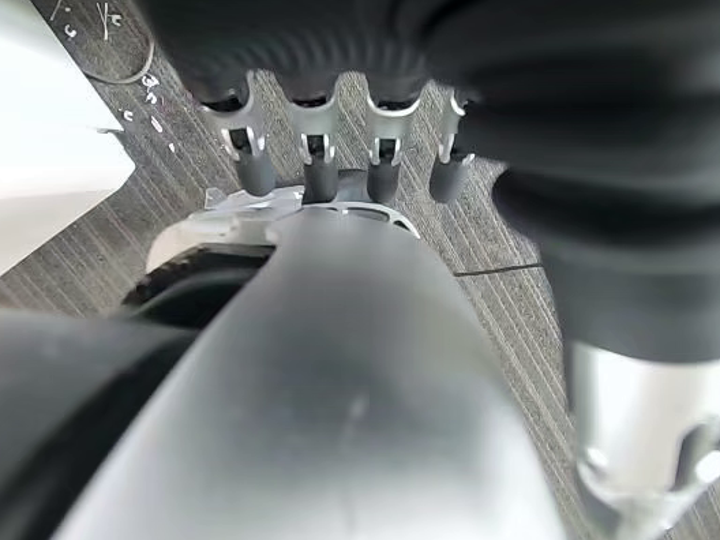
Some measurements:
Of the spot at x=494, y=537 and the spot at x=60, y=63, which is a longer way from the camera? Answer in a sentence.
The spot at x=60, y=63, it's more distant.
Distance of the spot at x=401, y=472 from the lens? Roughly is fine. Answer in a sentence.
I'd say 6 cm.
Tell me how far into the scene the spot at x=600, y=513 sits, measured from the camera. Roughly is fine. Answer in a sentence.
The depth is 9 cm.
Quick check: how far is the spot at x=257, y=49 from the spot at x=442, y=457? Roughly is fine. Tell me briefly.
8 cm
Distance of the spot at x=442, y=457 from the lens? Roughly is fine. Answer in a sentence.
That's 7 cm.
Where along the depth axis is the spot at x=257, y=49, counting from the camera? Roughly is fine. Answer in a sentence.
Its depth is about 8 cm.
